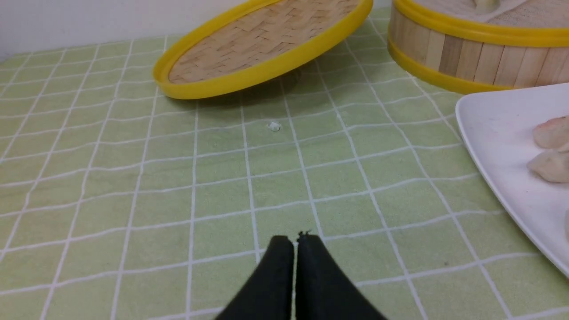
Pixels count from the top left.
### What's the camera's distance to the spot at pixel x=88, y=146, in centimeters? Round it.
40 cm

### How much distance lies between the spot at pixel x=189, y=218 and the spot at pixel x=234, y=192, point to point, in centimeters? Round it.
4 cm

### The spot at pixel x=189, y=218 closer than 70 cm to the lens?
yep

